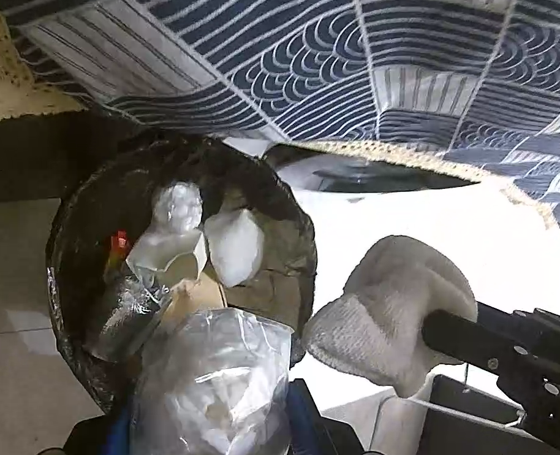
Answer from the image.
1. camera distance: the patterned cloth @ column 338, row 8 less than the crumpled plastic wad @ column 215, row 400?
No
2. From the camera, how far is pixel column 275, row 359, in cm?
Around 9.9cm
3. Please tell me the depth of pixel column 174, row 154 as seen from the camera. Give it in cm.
Around 34.0cm
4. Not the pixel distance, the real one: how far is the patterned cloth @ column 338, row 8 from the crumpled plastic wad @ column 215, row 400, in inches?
Around 6.5in
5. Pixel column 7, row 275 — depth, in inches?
Around 24.8in
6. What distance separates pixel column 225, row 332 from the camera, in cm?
Around 9.7cm
